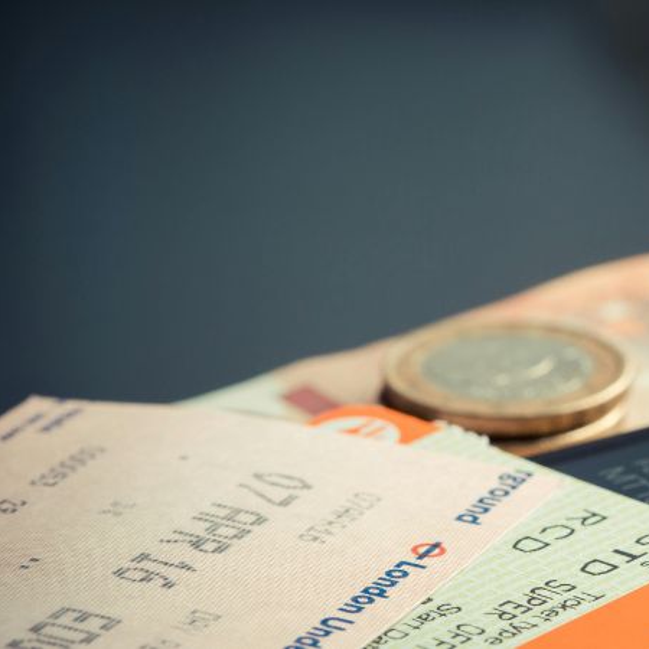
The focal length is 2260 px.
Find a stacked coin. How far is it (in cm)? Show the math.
Pixel: (511, 380)
Endpoints: (384, 371), (629, 385)
Apparent span = √((629 − 384)² + (385 − 371)²) = 245 px
Physical span ≈ 2.3 cm
Distance = focal length × physical span ÷ apparent span = 2260 × 2.3 ÷ 245 = 21.2 cm
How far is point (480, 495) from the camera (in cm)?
18.6
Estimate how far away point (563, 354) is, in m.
0.223
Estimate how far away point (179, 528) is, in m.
0.181
